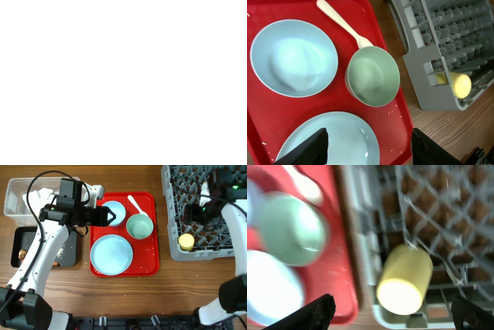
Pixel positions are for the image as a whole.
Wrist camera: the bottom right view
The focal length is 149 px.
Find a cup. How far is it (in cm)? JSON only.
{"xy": [404, 279], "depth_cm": 17.8}
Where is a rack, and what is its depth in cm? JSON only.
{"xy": [383, 318], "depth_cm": 20.3}
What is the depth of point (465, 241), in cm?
25.0
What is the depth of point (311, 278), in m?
0.32
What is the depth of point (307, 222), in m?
0.28
